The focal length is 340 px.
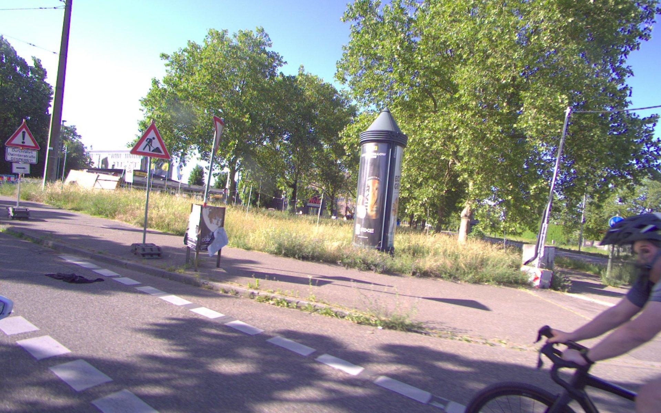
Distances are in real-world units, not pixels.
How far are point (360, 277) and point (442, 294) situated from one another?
2017 mm

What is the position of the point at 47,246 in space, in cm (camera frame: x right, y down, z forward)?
(-656, 69, 783)

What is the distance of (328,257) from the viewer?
388 inches

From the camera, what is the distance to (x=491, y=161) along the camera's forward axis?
54.2 feet

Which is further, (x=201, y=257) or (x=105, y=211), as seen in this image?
(x=105, y=211)

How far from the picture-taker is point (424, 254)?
1157 centimetres

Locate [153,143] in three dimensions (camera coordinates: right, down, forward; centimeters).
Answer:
(-397, -155, 752)

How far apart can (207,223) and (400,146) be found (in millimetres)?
7459

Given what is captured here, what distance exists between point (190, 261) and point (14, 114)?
1541 inches

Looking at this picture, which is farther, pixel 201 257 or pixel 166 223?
pixel 166 223

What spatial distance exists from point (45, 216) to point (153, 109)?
2175cm

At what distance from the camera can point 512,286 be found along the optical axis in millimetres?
10951

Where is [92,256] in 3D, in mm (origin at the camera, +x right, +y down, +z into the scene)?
(-5049, 821, 7159)

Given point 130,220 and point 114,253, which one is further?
point 130,220

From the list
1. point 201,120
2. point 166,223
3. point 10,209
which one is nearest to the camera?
point 166,223

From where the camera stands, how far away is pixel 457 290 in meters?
8.85

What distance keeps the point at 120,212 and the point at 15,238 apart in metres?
4.66

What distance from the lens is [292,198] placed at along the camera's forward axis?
4373cm

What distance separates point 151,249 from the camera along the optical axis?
7.37 m

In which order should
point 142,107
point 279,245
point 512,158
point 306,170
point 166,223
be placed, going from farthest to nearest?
point 306,170 → point 142,107 → point 512,158 → point 166,223 → point 279,245

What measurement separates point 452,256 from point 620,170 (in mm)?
12470

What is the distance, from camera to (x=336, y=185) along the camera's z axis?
40.6 m

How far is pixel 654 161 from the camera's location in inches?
657
